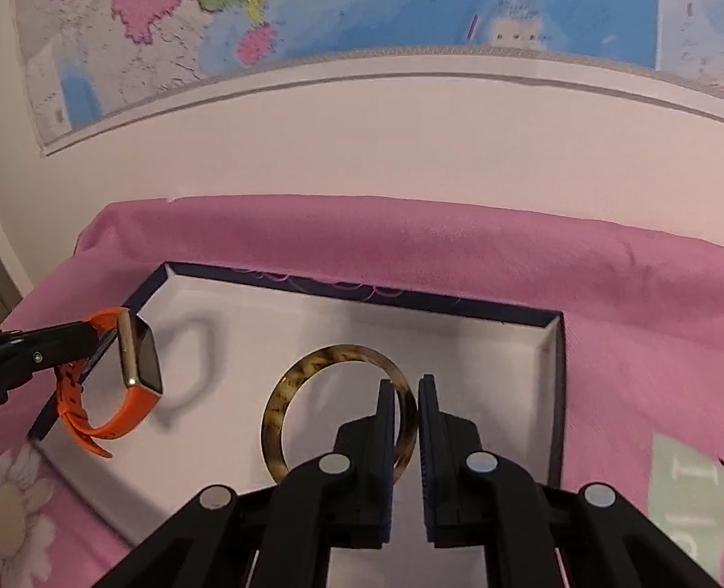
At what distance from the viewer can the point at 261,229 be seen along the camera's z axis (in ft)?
1.09

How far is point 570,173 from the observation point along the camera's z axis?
0.734 ft

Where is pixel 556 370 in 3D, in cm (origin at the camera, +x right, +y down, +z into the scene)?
(9.7, 3.9, 17.2)

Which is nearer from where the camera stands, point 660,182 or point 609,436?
point 609,436

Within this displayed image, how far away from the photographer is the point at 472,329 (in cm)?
21.5

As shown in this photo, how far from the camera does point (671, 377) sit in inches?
6.45

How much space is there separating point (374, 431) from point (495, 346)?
141 mm

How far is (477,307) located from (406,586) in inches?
5.91

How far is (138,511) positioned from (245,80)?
31.5 cm

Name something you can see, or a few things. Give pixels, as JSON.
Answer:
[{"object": "tortoiseshell bangle", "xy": [296, 380]}]

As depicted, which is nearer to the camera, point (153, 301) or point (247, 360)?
point (247, 360)

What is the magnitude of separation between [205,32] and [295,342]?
266mm

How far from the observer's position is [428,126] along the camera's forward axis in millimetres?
245

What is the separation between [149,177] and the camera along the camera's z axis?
38.6 centimetres

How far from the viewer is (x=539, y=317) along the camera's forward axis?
0.19 metres

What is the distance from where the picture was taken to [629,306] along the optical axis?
0.23 m

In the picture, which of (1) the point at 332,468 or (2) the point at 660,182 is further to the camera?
(2) the point at 660,182

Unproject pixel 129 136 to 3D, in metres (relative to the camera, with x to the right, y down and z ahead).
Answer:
(-0.275, -0.180, 0.358)
